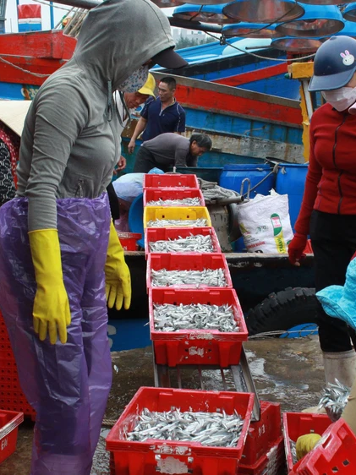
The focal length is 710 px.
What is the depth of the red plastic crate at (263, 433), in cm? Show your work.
Opposite edges: (275, 402), (256, 474)
Real size ≈ 31.6 cm
Apparent size = √((275 − 256)² + (474 − 402)²) = 74 px
Depth = focal length × real size / apparent size = 710 × 31.6 / 74 = 303.2 cm
